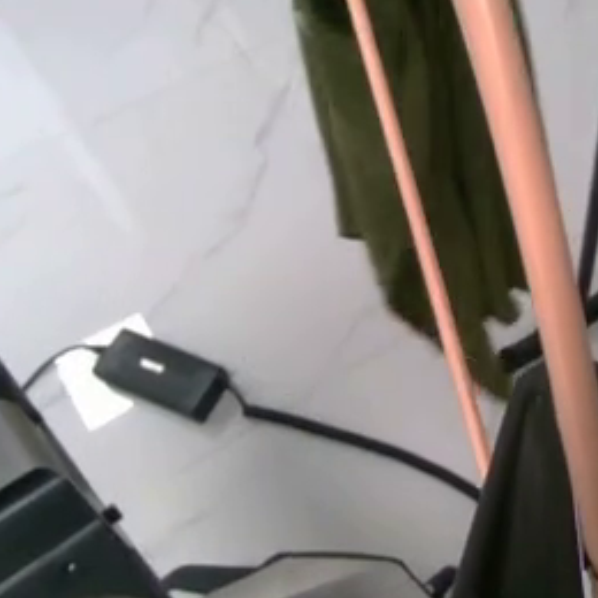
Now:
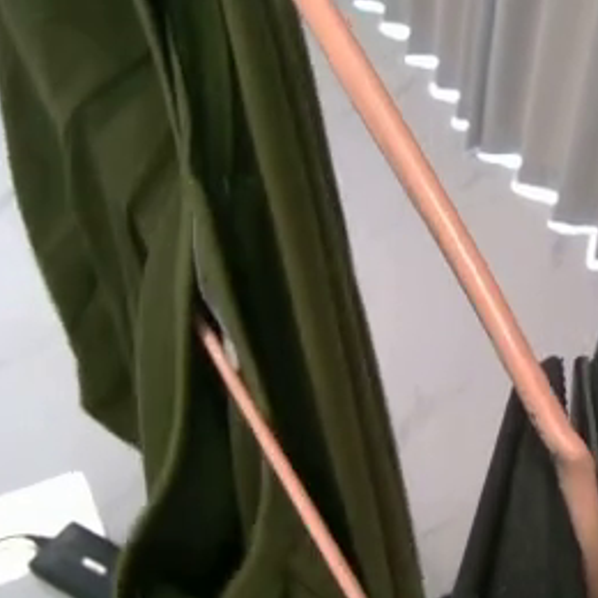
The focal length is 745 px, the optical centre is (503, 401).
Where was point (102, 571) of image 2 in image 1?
[160, 369]
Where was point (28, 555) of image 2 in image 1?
[90, 363]
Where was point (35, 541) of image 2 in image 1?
[93, 351]
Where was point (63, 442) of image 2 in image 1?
[99, 255]
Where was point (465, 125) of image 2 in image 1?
out of view
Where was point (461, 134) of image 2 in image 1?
out of view
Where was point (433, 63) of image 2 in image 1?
out of view
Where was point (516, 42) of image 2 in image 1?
out of view
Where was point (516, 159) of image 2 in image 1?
out of view
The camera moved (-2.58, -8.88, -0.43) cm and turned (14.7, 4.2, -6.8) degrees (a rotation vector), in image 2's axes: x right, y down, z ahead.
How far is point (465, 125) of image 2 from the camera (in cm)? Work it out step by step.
Same point in image 1: out of view, so can't triangulate
Depth by eye ~ 212.9 cm
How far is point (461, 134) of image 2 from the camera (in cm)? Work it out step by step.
Same point in image 1: out of view, so can't triangulate
Depth by eye ~ 214.5 cm
